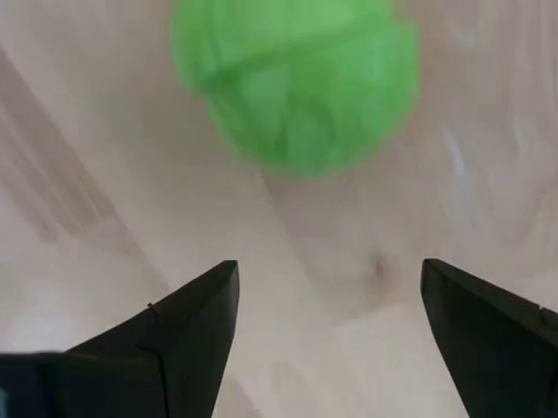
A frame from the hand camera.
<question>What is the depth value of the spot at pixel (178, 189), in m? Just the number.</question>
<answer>0.122</answer>
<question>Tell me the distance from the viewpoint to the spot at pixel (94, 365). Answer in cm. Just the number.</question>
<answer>4.4</answer>
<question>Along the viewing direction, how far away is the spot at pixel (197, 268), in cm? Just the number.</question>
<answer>13.7</answer>
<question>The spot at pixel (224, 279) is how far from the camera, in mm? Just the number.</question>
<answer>91</answer>
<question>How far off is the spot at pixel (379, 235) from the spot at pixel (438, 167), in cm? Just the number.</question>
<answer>3.1</answer>
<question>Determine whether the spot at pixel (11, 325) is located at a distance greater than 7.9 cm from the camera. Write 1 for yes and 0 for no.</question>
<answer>1</answer>
